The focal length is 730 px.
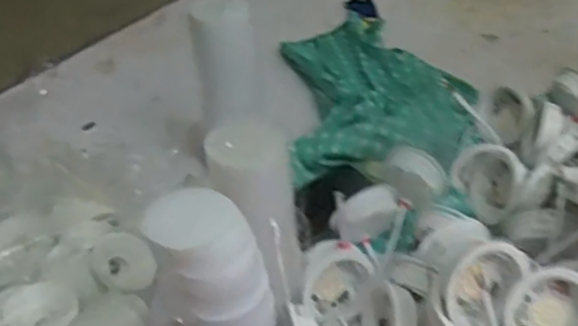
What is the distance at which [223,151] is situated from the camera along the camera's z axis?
0.567 m

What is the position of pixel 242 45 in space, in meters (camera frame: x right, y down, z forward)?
(-0.046, -0.117, 0.753)

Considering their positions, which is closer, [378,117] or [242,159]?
[242,159]

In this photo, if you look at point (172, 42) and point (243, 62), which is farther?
point (172, 42)

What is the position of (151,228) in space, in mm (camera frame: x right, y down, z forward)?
(-92, 45, 508)

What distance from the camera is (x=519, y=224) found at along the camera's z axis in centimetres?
66.6

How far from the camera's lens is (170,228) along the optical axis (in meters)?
0.509

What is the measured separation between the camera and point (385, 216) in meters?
0.739

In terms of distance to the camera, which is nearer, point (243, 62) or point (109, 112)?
point (243, 62)

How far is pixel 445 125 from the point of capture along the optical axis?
0.841m

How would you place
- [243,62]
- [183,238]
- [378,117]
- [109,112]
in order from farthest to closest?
[109,112] → [378,117] → [243,62] → [183,238]

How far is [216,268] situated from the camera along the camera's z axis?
20.33 inches

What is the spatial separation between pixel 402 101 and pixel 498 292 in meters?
0.348

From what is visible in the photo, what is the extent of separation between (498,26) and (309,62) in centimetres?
29.2

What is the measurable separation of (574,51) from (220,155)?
0.632 meters

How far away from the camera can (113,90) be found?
1043 millimetres

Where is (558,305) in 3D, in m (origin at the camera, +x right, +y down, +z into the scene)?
(0.204, 0.108, 0.535)

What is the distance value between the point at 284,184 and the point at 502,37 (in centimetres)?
58.4

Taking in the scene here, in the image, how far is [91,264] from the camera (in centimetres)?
67.7

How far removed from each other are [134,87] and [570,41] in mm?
612

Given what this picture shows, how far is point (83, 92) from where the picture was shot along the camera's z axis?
1.042 m

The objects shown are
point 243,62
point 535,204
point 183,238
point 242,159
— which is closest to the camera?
point 183,238

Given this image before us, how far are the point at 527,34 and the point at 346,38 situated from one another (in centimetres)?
26.1
